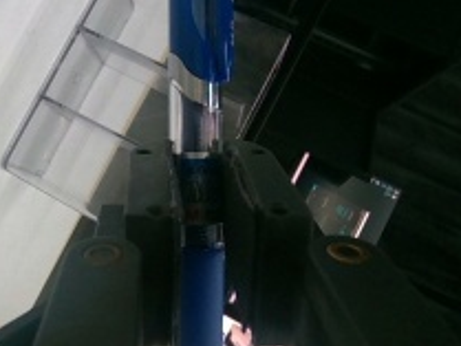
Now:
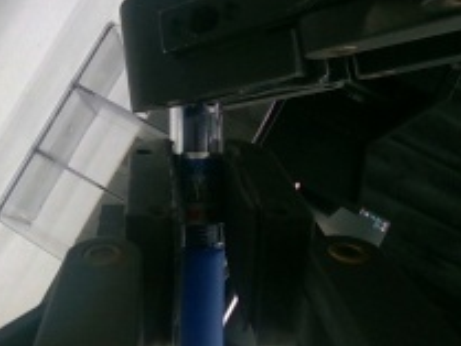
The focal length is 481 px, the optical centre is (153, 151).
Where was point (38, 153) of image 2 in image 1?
[45, 99]
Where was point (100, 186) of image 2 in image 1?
[115, 133]
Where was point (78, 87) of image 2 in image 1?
[83, 30]
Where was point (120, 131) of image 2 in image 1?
[132, 77]
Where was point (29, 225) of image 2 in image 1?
[40, 177]
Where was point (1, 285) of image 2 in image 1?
[12, 244]
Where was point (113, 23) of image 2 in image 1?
out of view
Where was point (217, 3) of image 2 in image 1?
moved
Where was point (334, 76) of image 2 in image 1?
moved
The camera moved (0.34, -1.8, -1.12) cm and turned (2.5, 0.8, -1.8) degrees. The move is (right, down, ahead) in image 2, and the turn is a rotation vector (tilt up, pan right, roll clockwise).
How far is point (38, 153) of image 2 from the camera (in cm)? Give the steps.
Same point in image 1: (45, 99)
Lens distortion: small
With the camera's turn undone = (45, 99) rotated by (-2.5, -0.8, 1.8) degrees = (40, 117)
Parallax in y = 117 - 153 = -36 px
Pixels from centre = 117 - 151 = -34 px
Depth = (focal length * move down - pixels from centre * move ahead) / parallax = (481 * (-1.8) - (-34) * (-1.12)) / (-36) = (-865.8 - 38.08) / (-36) = -903.88 / (-36) = 25.1 cm
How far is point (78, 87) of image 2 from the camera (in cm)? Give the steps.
Same point in image 1: (83, 30)
Lens distortion: small
With the camera's turn undone = (83, 30) rotated by (-2.5, -0.8, 1.8) degrees = (80, 50)
Parallax in y = 50 - 87 = -37 px
Pixels from centre = 50 - 151 = -101 px
Depth = (focal length * move down - pixels from centre * move ahead) / parallax = (481 * (-1.8) - (-101) * (-1.12)) / (-37) = (-865.8 - 113.12) / (-37) = -978.92 / (-37) = 26.5 cm
